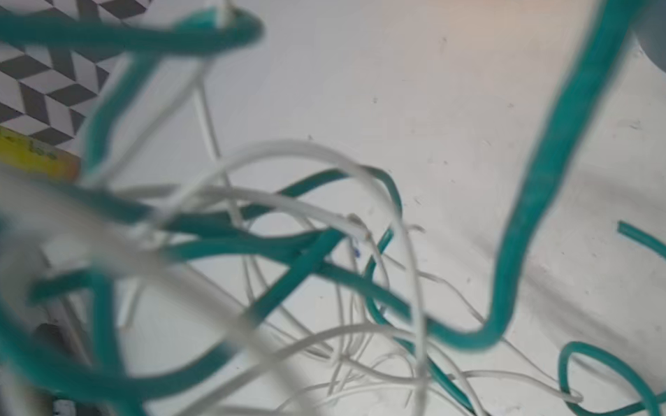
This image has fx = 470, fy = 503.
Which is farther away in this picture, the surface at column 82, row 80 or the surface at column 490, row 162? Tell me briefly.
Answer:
The surface at column 82, row 80 is more distant.
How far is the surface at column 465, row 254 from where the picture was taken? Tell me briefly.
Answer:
Maybe 210 millimeters.
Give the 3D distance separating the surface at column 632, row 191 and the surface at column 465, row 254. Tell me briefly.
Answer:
Around 78 millimeters, point to point.
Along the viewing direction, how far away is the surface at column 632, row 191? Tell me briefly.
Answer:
Roughly 170 millimeters from the viewpoint.
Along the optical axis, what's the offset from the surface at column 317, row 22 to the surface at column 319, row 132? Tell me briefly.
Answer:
About -56 millimeters.
